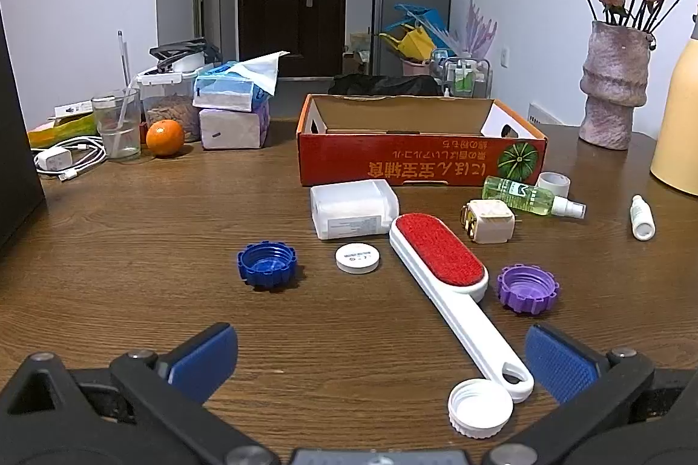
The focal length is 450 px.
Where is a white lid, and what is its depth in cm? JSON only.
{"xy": [480, 405], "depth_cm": 26.2}
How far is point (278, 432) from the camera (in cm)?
25.4
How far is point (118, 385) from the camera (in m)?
0.078
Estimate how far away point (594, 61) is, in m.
0.740
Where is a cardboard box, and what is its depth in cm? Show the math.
Position in the image: (400, 140)
Endpoints: (297, 140), (546, 140)
Apparent span = 546 - 297 = 249 px
Physical span ≈ 32.0 cm
Depth = focal length × physical span / apparent span = 450 × 32.0 / 249 = 57.8 cm
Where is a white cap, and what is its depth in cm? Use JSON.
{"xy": [561, 206], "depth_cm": 50.5}
